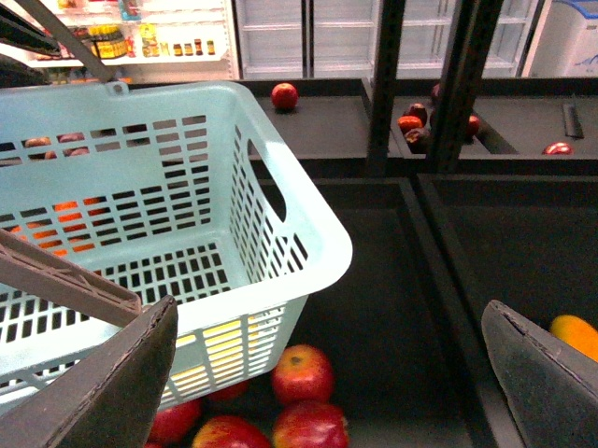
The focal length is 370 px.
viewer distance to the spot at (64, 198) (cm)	39
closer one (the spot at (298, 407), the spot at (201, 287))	spot at (298, 407)
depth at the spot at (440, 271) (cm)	60
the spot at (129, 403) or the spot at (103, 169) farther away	spot at (103, 169)
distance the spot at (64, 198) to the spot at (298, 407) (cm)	32
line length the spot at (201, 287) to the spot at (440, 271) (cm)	38
